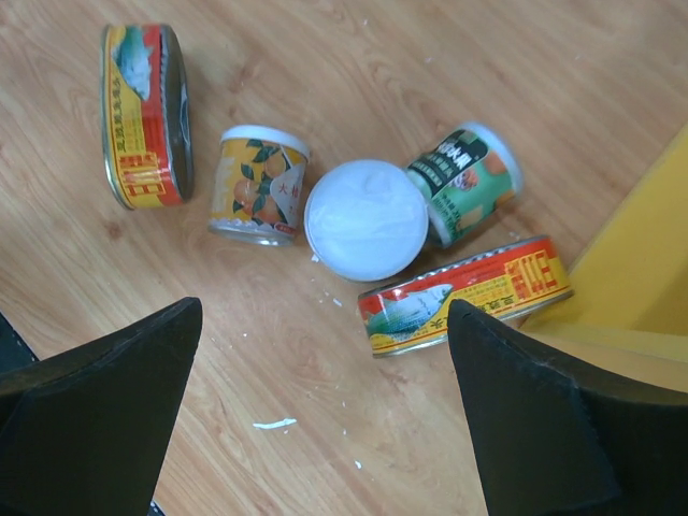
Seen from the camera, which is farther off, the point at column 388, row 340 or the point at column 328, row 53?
The point at column 328, row 53
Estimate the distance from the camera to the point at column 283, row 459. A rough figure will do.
33 cm
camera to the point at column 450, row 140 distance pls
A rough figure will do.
29 cm
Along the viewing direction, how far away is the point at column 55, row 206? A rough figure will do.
36 cm
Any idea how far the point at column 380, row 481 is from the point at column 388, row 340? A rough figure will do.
13 cm
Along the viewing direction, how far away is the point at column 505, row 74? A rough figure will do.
35 cm
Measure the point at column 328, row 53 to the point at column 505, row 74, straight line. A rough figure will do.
15 cm
